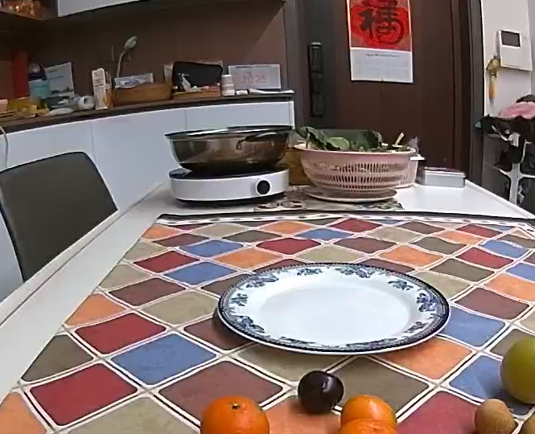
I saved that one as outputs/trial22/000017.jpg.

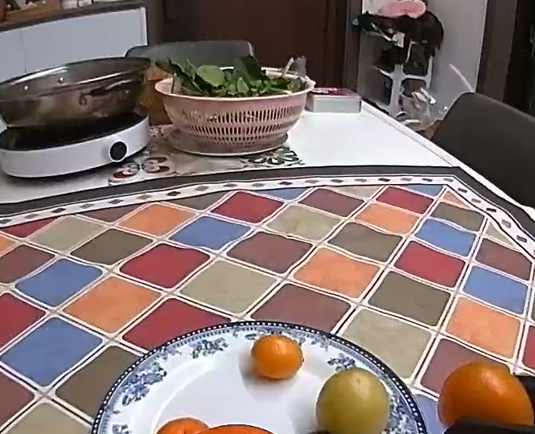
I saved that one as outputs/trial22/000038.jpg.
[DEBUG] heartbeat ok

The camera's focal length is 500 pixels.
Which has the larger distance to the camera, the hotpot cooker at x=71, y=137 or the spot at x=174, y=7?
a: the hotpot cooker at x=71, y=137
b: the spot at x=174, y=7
b
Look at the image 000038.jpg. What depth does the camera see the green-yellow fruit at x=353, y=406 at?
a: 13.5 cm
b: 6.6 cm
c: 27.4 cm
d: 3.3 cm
c
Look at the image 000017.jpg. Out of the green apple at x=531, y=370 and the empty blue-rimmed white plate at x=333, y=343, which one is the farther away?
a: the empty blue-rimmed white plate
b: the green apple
a
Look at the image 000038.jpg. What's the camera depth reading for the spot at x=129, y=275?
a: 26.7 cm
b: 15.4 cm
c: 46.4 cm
c
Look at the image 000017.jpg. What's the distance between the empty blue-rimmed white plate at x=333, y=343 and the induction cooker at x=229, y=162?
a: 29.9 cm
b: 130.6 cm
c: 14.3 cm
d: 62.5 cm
d
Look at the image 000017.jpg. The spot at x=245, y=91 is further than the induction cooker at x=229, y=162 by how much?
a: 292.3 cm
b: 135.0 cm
b
